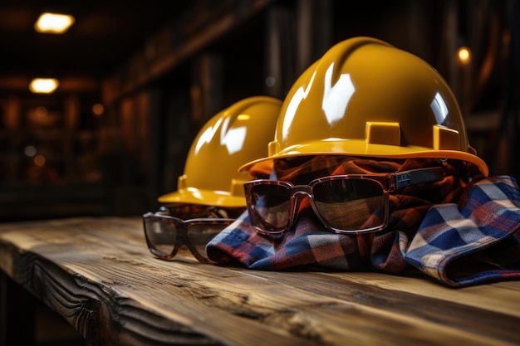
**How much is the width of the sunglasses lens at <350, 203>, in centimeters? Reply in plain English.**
To grasp the sunglasses lens at <350, 203>, the gripper must open about 5.2 centimeters.

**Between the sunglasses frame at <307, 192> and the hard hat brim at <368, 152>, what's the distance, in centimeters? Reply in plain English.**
Straight-line distance, the sunglasses frame at <307, 192> to the hard hat brim at <368, 152>: 7.5 centimeters.

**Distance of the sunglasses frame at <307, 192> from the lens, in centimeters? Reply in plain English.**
The camera sees the sunglasses frame at <307, 192> at a depth of 92.1 centimeters.

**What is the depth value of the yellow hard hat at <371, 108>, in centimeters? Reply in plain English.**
From the viewpoint of this photo, the yellow hard hat at <371, 108> is 93.1 centimeters away.

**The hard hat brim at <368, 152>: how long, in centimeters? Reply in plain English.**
The longest side of the hard hat brim at <368, 152> is approximately 25.0 centimeters.

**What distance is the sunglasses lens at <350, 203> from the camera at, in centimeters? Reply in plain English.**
The camera sees the sunglasses lens at <350, 203> at a depth of 91.7 centimeters.

